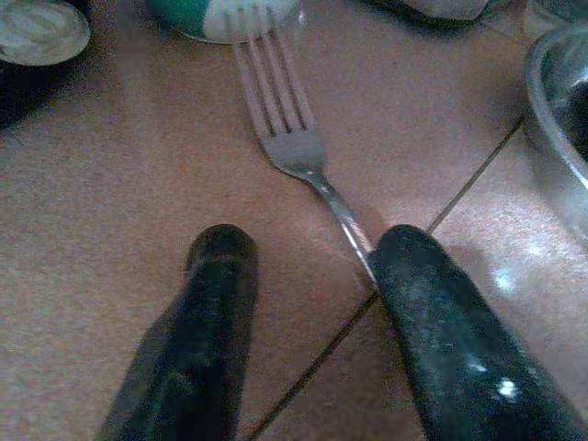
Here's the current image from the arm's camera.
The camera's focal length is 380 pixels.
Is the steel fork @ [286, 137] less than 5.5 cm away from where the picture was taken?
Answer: No.
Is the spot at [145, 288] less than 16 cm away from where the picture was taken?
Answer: Yes.
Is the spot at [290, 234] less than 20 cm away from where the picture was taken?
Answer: Yes.
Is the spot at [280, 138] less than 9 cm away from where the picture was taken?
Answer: No.
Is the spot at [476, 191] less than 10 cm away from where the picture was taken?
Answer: No.
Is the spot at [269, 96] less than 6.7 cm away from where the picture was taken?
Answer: No.
